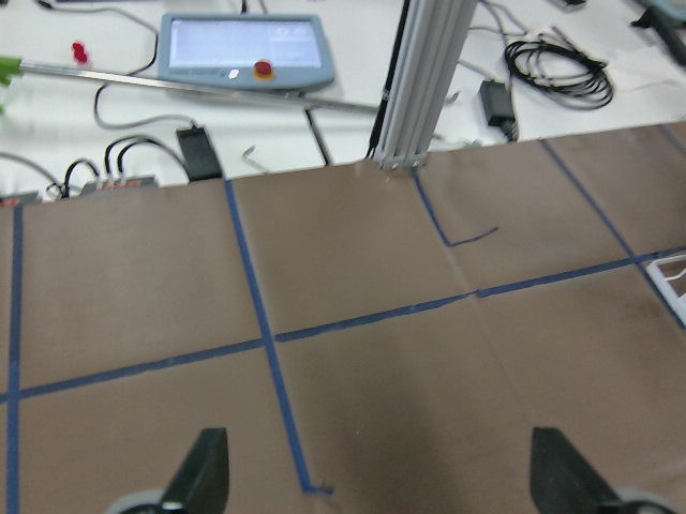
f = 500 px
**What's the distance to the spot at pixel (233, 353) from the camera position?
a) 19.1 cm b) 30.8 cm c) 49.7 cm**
c

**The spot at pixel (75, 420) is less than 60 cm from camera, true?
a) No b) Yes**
b

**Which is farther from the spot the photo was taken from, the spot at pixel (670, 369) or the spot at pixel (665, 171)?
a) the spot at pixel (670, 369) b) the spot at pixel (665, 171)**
b

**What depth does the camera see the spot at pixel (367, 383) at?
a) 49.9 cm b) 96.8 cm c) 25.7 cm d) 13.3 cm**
a

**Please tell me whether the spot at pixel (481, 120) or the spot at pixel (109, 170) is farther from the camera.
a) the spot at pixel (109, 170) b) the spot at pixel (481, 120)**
b

